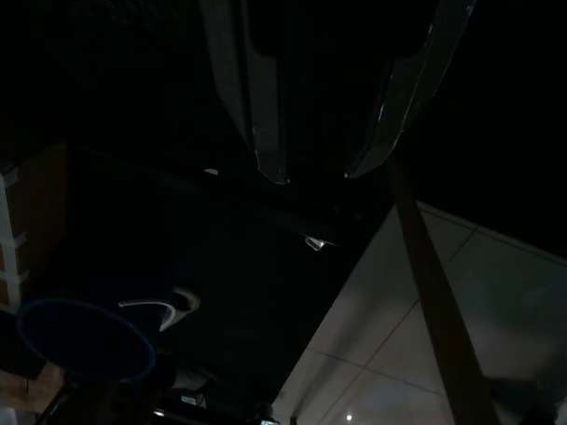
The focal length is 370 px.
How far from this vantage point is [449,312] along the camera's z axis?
468 mm

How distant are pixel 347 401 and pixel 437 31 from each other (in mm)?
1355

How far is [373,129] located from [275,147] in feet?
0.077

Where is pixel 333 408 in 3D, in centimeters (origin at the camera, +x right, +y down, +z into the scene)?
(17.3, 67.7, 126.8)

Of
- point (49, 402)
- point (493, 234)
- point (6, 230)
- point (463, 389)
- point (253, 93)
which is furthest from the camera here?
point (49, 402)

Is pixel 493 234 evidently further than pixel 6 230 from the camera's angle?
Yes

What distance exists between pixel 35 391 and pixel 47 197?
0.760 metres

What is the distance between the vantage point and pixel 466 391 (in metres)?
0.400

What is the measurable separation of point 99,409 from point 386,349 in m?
0.763

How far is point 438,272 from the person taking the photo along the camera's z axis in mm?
516

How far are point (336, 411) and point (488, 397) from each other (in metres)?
1.012

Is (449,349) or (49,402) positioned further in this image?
(49,402)

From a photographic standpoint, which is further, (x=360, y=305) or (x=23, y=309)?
(x=360, y=305)

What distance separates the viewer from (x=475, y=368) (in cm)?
41.4

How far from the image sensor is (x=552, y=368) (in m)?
1.009

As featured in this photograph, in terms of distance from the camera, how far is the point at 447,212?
0.817 metres

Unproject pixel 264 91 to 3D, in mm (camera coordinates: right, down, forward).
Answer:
(-4, -24, 77)

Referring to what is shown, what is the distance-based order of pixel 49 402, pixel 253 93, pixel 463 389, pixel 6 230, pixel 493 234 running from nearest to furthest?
pixel 253 93
pixel 463 389
pixel 6 230
pixel 493 234
pixel 49 402

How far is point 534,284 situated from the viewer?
2.884ft

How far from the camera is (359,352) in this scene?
1094 millimetres

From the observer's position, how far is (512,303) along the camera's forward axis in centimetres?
91.5

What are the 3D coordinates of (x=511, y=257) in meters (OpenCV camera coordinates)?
(0.524, 0.104, 0.852)

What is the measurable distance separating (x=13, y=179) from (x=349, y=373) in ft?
3.319
